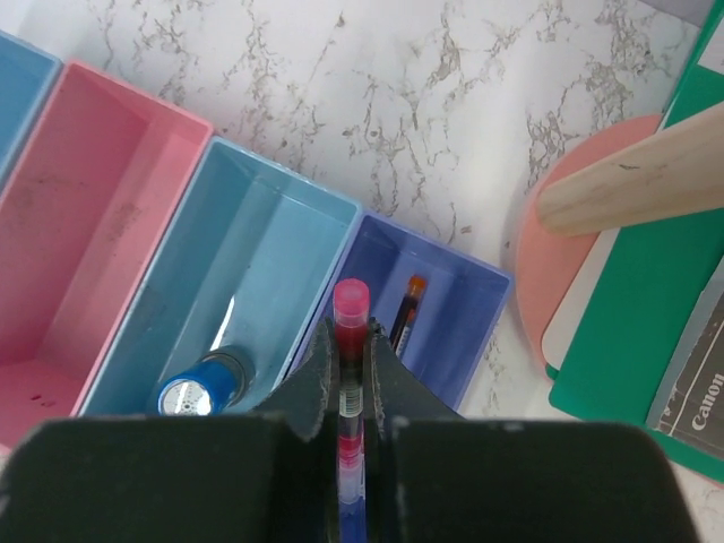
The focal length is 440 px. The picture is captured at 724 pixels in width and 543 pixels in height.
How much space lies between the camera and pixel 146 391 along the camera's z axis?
0.821 feet

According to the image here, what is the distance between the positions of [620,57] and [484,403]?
8.96 inches

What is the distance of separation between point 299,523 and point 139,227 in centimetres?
25.1

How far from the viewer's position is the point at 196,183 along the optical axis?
194mm

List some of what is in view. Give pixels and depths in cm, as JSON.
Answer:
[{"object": "purple-blue bin", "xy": [453, 296], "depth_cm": 25.9}, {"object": "orange-tipped pen", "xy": [405, 308], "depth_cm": 25.3}, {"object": "blue cylinder", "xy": [201, 394], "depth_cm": 19.4}, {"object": "thin red pen", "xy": [351, 311], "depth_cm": 11.8}, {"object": "green-edged box", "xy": [634, 339], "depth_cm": 23.1}]

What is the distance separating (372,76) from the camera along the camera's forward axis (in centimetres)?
26.9

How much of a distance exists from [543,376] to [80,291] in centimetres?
27.1

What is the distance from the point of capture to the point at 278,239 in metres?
0.26

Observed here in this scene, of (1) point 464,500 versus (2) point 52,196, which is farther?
(2) point 52,196

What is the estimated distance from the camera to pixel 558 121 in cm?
26.8

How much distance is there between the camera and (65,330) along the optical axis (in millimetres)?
260

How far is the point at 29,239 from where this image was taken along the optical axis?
8.50 inches

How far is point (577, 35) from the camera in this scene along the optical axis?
270 mm

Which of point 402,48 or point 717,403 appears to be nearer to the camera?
point 717,403

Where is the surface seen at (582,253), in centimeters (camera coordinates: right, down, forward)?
(11.9, -1.0, 23.5)

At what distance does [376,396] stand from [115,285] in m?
0.23

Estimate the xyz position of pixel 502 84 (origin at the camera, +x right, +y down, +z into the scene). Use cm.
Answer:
(8.7, -11.5, 26.9)

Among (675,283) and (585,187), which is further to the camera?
(675,283)
